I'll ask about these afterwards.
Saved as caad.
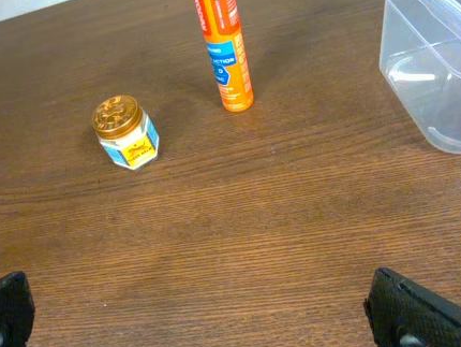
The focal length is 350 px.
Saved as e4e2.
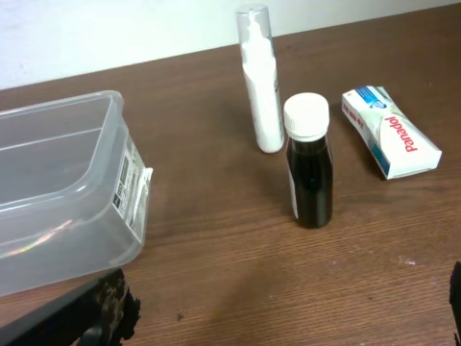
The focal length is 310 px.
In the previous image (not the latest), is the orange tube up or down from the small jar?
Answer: Up.
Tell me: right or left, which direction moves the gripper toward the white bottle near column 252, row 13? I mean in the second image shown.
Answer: Left.
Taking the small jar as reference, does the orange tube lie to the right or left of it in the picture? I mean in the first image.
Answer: Right.
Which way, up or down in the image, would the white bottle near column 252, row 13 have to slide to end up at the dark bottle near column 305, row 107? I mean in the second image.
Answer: Down.
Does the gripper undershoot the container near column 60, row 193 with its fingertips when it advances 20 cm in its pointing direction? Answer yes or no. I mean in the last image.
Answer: No.
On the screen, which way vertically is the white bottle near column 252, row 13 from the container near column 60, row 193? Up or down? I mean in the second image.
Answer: Up.
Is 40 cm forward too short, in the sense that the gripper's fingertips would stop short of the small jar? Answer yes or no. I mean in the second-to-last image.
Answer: No.
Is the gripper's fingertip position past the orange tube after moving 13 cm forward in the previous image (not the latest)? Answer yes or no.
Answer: No.
